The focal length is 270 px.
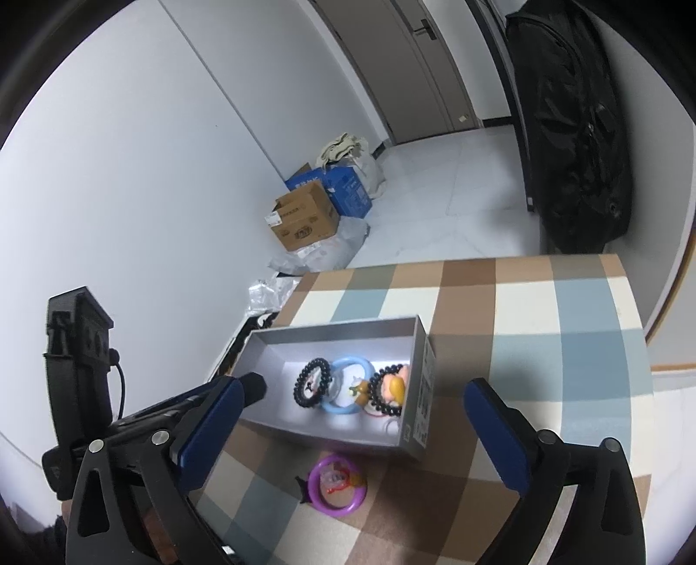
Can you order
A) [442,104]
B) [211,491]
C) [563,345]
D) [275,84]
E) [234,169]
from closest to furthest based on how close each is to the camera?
1. [563,345]
2. [211,491]
3. [234,169]
4. [275,84]
5. [442,104]

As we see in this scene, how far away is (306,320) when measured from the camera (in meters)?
0.346

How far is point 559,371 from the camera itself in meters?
0.160

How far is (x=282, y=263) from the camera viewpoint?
47.10 inches

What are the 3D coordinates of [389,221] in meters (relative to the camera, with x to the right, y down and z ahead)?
(0.171, -0.397, 1.269)

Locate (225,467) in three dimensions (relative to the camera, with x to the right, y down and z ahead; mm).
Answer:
(-146, 186, 235)

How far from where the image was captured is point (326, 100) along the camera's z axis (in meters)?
1.534

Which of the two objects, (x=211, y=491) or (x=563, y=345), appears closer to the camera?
(x=563, y=345)

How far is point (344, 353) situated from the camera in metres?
0.256

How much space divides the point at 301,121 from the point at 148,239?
115.6cm

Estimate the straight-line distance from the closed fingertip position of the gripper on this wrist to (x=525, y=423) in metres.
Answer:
0.082

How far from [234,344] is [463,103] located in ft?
7.801

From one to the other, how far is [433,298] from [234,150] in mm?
1197

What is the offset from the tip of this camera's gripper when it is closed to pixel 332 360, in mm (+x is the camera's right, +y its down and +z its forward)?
(-24, 23, 142)

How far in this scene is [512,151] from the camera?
49.53 inches

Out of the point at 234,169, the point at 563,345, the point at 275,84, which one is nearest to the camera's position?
the point at 563,345

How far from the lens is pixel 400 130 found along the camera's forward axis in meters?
2.061

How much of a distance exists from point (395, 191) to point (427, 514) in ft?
5.172

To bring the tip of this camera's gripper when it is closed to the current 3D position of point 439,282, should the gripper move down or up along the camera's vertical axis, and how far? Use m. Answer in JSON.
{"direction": "up", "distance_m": 0.059}

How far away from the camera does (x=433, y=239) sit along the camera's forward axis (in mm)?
1032

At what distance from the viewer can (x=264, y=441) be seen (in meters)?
0.242

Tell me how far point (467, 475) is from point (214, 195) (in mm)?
1202

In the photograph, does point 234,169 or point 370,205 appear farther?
point 370,205

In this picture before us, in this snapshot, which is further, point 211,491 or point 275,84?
point 275,84

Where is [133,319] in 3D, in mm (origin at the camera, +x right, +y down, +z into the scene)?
(-782, 59, 709)

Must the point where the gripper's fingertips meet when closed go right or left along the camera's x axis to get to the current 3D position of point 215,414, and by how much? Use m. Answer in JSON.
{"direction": "left", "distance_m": 0.050}

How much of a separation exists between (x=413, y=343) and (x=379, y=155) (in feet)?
7.867
